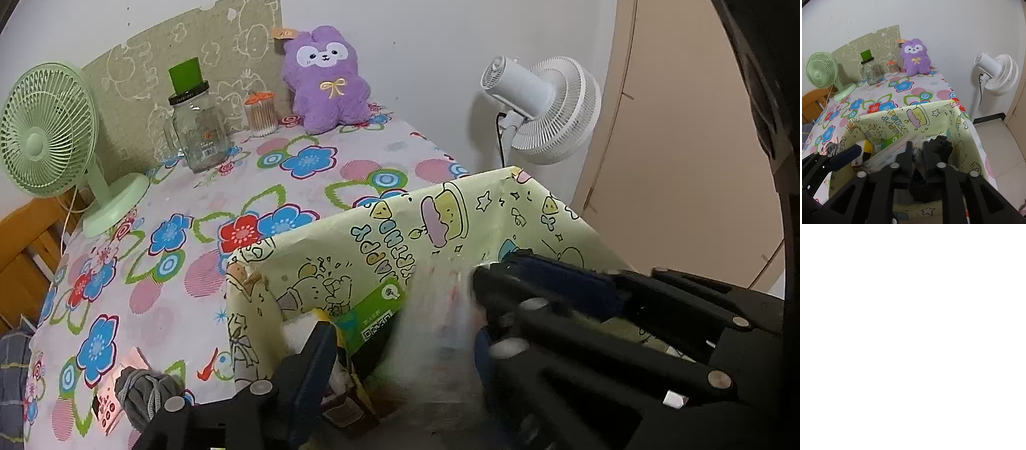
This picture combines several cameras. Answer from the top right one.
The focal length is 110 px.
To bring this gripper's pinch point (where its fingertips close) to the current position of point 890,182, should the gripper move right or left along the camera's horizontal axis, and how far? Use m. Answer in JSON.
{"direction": "left", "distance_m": 0.020}

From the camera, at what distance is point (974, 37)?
470 mm

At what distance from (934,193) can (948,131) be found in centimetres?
11.2

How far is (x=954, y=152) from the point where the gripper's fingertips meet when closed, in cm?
6.8

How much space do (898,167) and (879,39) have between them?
63.6 cm

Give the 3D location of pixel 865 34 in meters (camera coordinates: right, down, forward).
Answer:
(-0.278, -0.445, 0.443)

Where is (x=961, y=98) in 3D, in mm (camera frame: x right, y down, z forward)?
(386, -109, 793)

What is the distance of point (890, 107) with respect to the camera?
0.339 meters

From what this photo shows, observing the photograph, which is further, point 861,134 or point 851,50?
point 851,50

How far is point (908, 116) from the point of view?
0.570ft

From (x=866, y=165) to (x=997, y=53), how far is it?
0.938 m

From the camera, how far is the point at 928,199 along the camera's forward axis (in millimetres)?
100

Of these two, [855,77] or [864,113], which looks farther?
[855,77]

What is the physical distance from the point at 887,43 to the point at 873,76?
0.219 metres

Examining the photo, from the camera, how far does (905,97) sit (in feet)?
1.206

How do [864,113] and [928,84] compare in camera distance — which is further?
[928,84]

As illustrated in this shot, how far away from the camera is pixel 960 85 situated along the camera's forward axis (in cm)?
71.3

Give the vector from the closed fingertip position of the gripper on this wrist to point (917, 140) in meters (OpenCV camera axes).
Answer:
(0.000, 0.001, 0.035)

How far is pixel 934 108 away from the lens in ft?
0.547

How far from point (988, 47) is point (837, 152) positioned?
894mm

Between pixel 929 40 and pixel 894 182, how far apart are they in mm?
647

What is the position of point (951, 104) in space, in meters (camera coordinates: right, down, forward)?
(0.059, -0.011, 0.161)

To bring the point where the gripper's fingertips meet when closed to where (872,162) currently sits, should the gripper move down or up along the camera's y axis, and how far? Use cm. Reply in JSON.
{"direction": "down", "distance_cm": 2.5}

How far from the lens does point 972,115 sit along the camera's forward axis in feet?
2.508

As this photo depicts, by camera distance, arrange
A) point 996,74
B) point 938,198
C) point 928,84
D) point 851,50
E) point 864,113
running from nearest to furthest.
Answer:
point 938,198, point 864,113, point 928,84, point 996,74, point 851,50

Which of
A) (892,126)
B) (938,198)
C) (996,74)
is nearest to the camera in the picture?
(938,198)

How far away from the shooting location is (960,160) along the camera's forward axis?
12.5 centimetres
